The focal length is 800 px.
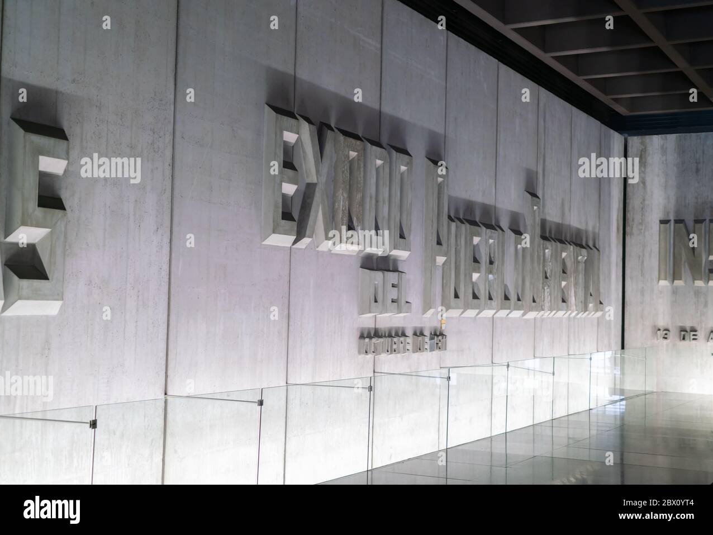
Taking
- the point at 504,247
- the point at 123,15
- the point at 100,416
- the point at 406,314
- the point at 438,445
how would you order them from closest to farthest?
the point at 100,416 < the point at 123,15 < the point at 438,445 < the point at 406,314 < the point at 504,247

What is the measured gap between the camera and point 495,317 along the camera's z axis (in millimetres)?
10870

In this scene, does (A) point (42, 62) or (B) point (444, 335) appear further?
(B) point (444, 335)

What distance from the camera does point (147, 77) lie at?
5.61m

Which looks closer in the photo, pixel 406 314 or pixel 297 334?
pixel 297 334

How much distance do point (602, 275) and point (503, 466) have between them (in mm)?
8823

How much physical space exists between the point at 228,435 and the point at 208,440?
0.45ft

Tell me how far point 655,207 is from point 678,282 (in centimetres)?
154

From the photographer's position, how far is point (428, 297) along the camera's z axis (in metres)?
9.05

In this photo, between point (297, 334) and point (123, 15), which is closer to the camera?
point (123, 15)

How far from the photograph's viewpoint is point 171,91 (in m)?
5.82

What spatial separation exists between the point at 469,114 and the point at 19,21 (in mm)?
6445

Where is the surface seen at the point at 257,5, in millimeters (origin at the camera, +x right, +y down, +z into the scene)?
(-820, -2178, 6690)

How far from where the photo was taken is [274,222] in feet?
21.8

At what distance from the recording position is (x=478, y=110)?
1043cm

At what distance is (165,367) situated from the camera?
5.77 metres

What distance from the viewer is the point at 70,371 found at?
508 centimetres

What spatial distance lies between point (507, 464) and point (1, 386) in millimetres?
4153

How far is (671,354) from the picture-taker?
1558 cm

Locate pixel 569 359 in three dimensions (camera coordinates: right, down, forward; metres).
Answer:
(2.48, 1.07, 9.35)

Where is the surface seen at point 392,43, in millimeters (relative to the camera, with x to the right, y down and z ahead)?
(384, -2382, 8577)

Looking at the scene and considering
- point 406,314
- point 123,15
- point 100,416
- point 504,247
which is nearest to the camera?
point 100,416

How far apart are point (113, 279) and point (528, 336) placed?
25.4 feet
